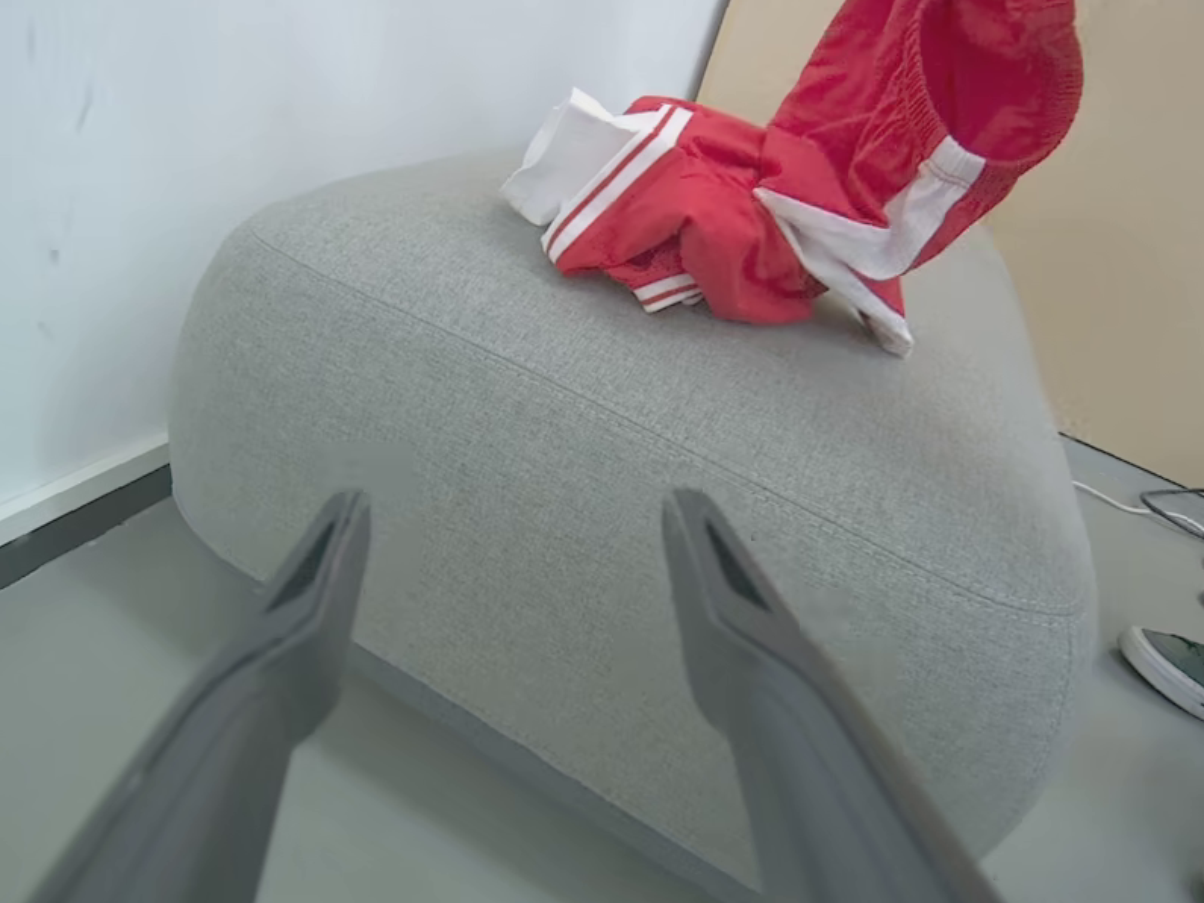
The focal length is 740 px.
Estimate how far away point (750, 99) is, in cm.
129.0
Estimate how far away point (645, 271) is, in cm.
38.8
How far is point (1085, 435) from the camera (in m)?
1.333
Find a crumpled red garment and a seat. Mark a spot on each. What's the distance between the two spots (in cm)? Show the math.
Crumpled red garment: pixel (661, 206), depth ≈ 36.7 cm
Seat: pixel (600, 443), depth ≈ 36.2 cm
Offset across the image ≈ 12.3 cm
Depth offset = 36.7 − 36.2 = 0.5 cm
Distance = √(offset across the image² + depth offset²) = √(12.3² + 0.5²) = 12.3 cm
